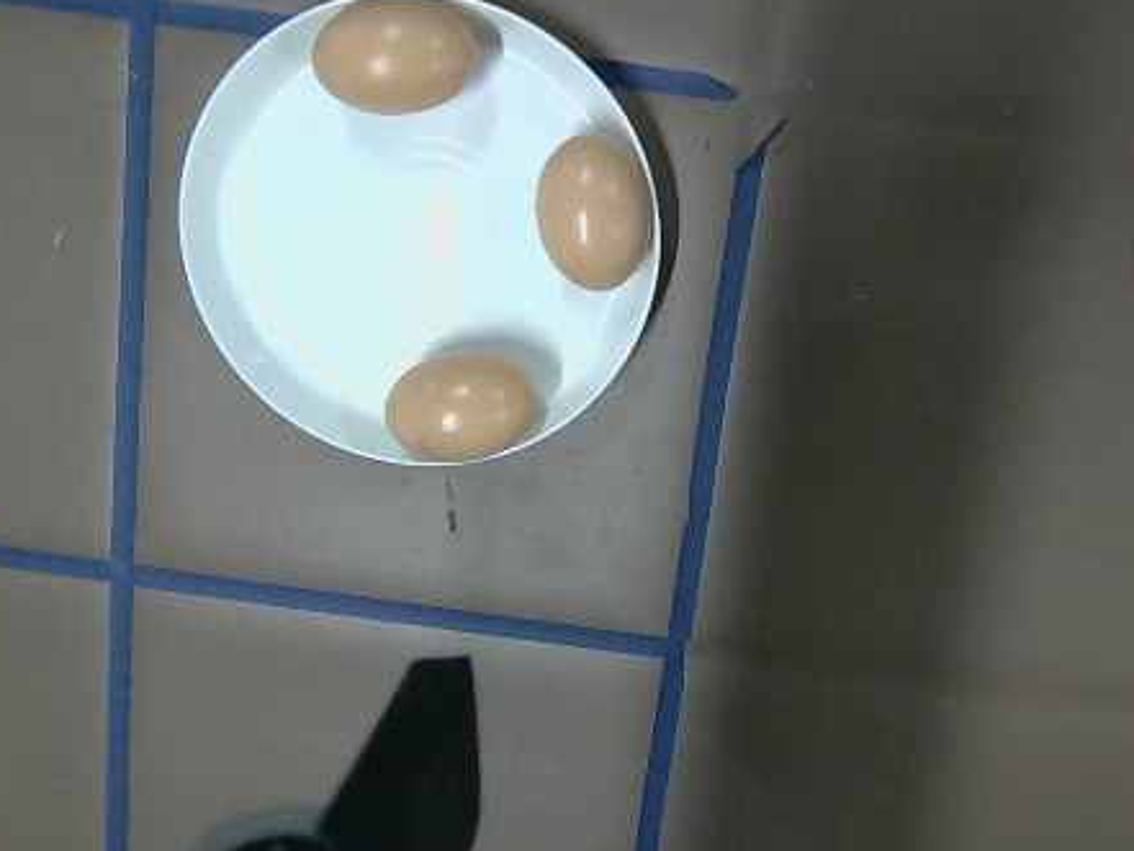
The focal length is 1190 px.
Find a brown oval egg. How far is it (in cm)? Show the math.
Location: (392, 55)
Opposite edges: (312, 53), (477, 53)
Size in the image = 477 - 312 = 165 px
True size ≈ 5.8 cm
Distance from the camera = focal length * true size / size in the image = 1190 * 5.8 / 165 = 41.8 cm
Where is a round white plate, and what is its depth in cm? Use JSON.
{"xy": [358, 242], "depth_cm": 46.6}
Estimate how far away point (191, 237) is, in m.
0.46
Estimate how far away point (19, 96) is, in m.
0.46
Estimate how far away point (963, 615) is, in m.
0.50
